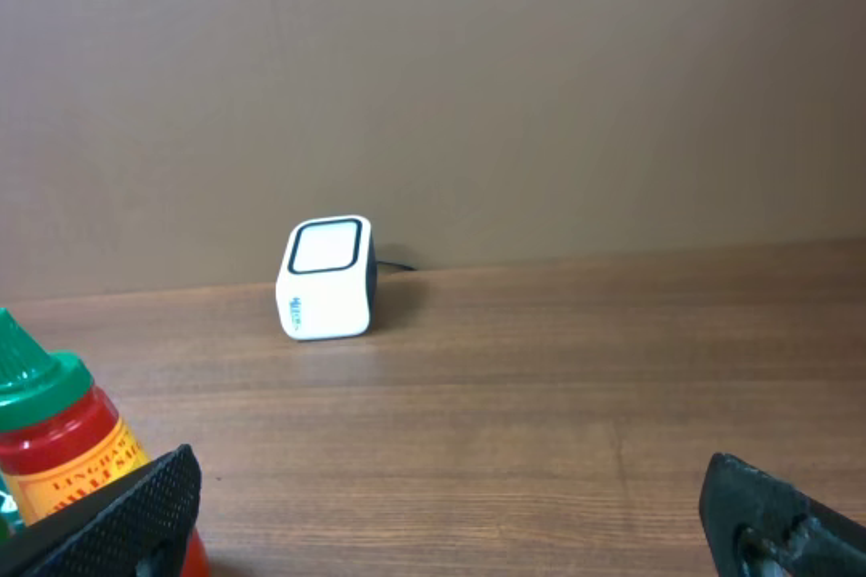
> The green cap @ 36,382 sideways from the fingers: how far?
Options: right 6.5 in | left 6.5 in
left 6.5 in
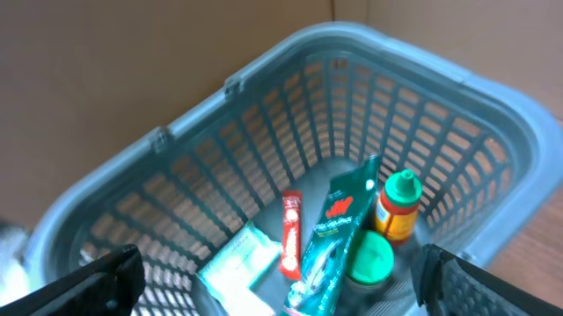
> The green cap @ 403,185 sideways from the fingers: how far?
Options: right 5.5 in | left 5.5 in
right 5.5 in
